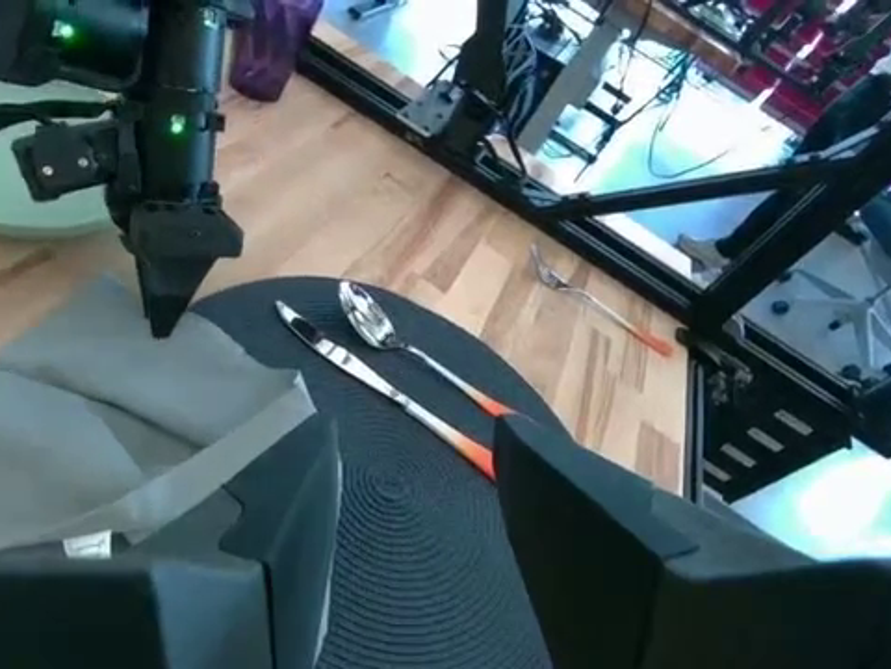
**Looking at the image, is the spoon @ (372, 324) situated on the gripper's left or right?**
Measured against the claw, the spoon @ (372, 324) lies left.

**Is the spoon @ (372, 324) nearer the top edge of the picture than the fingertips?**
Yes.

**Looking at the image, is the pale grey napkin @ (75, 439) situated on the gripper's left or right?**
Measured against the claw, the pale grey napkin @ (75, 439) lies left.

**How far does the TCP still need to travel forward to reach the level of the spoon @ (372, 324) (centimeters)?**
To be level with the spoon @ (372, 324), the gripper must still advance 38.8 cm.

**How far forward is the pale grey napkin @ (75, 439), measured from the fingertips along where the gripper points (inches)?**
To be level with the pale grey napkin @ (75, 439), the gripper must still advance 8.4 in.

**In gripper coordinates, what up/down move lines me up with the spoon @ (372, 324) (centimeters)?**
The gripper's vertical error to the spoon @ (372, 324), expressed in its own frame, is 10.7 cm down.

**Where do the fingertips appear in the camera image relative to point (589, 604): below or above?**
The fingertips appear above point (589, 604) in the camera image.

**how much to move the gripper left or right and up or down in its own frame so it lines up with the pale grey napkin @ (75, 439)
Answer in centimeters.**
The in-plane displacement from the gripper axis to the pale grey napkin @ (75, 439) amounts to 18.6 cm left and 12.1 cm down.

